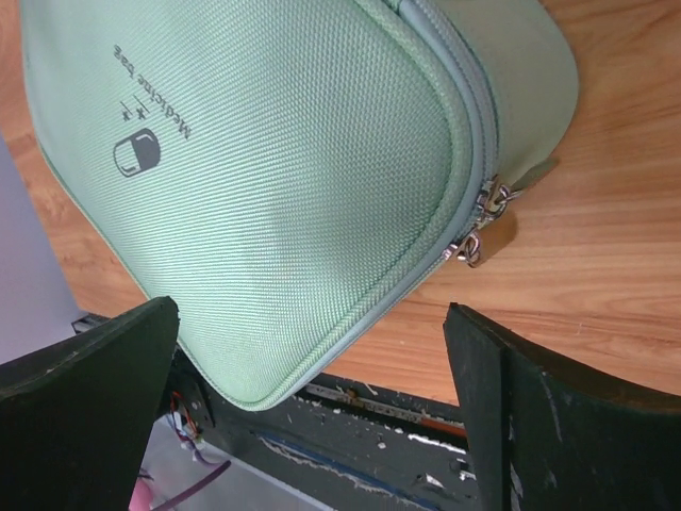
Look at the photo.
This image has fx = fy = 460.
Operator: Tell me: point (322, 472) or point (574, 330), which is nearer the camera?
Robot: point (574, 330)
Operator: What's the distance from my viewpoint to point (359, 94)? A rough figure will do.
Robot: approx. 0.13 meters
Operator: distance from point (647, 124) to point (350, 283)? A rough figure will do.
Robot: approx. 0.12 meters
